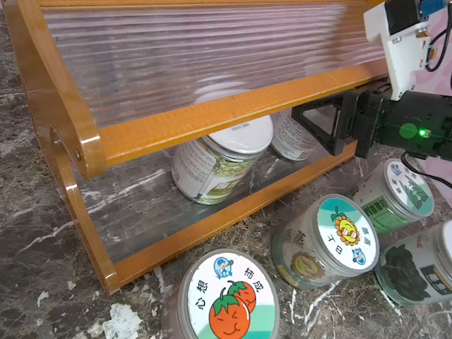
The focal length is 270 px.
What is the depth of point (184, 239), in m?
0.29
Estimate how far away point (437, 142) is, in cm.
26.4
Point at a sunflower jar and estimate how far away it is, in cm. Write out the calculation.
Location: (324, 247)
Endpoints: (282, 276), (368, 218)
Size in the image = √((368 − 282)² + (276 − 218)²) = 104 px
Actual size ≈ 11.5 cm
Distance = focal length × actual size ÷ size in the image = 270 × 11.5 ÷ 104 = 29.9 cm
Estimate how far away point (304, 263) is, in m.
0.30
